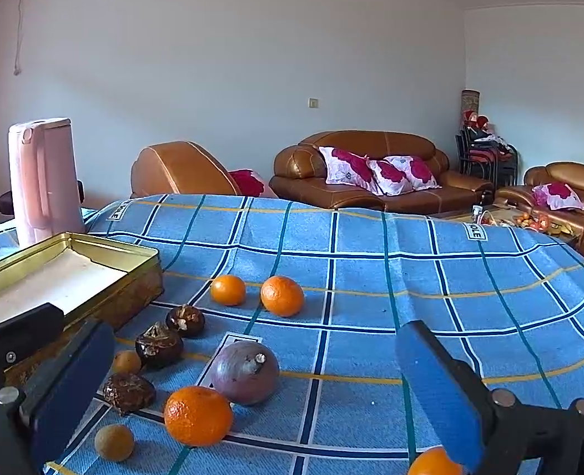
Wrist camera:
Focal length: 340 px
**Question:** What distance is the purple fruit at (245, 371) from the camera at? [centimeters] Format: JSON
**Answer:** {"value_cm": 22.5}

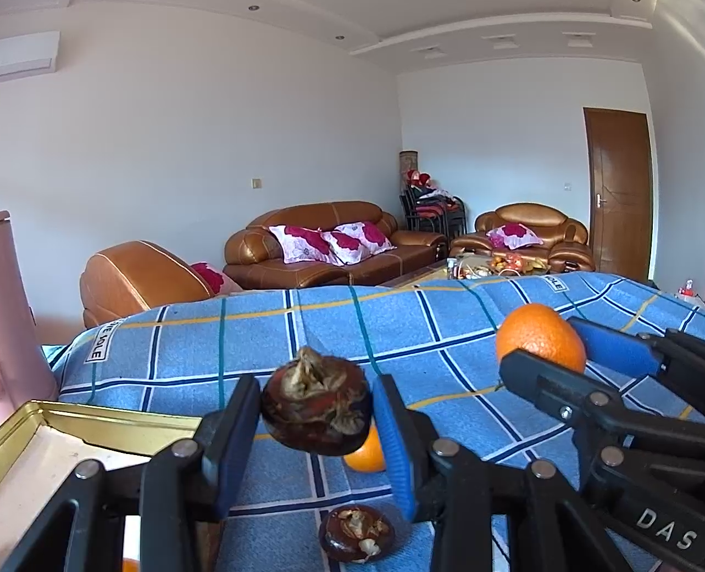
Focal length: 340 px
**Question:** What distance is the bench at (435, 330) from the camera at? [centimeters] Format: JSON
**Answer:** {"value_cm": 36.4}

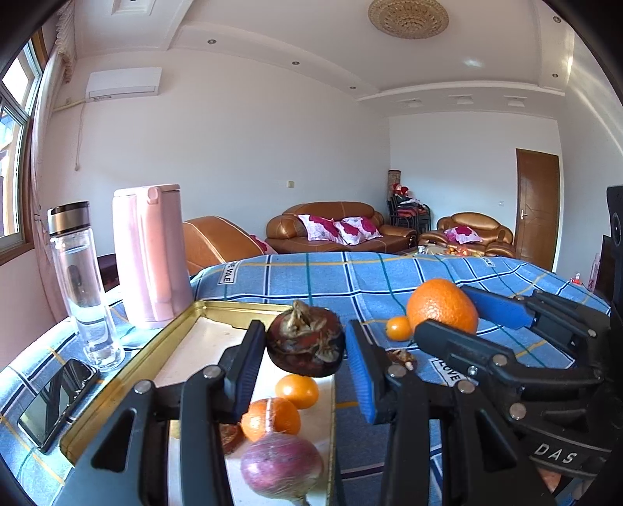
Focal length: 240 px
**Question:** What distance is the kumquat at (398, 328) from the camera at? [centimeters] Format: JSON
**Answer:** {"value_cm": 29.4}

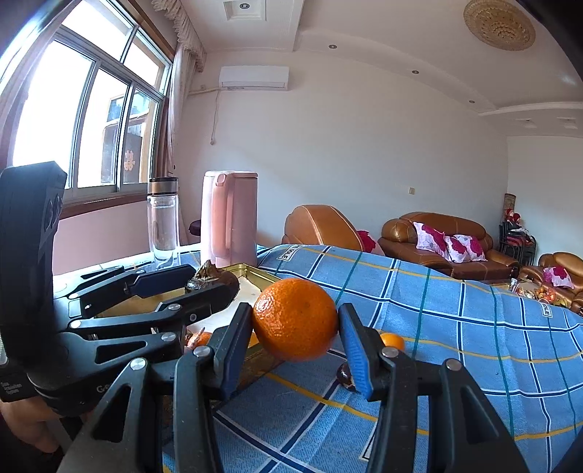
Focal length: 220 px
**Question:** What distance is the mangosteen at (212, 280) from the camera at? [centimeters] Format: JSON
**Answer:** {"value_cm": 15.6}

